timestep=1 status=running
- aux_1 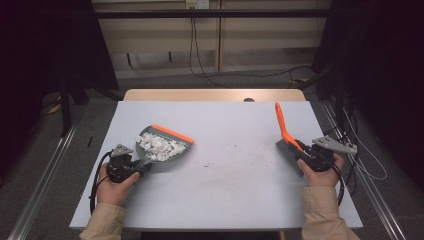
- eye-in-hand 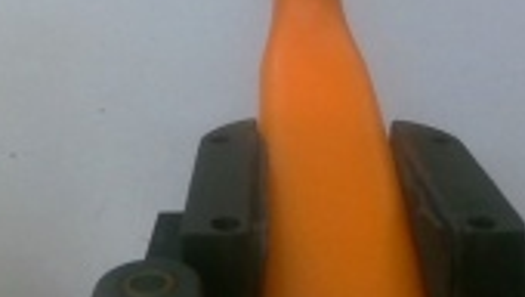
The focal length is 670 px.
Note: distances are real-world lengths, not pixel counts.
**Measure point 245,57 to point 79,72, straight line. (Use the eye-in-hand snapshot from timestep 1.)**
Around 0.070 meters.

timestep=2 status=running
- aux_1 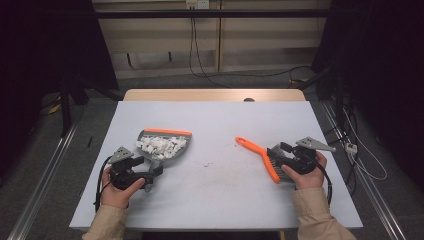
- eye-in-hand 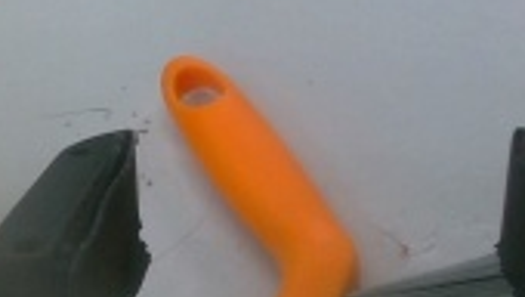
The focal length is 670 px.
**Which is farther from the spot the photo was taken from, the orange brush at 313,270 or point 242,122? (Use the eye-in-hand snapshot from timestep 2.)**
Point 242,122.

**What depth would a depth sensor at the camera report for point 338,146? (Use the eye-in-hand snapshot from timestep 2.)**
Around 0.210 meters.

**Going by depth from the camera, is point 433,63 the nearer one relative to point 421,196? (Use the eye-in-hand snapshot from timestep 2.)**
No.

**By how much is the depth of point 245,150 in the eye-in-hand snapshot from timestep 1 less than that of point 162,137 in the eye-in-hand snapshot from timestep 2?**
0.125 meters.

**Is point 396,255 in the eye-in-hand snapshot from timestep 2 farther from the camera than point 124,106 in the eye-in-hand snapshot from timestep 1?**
No.

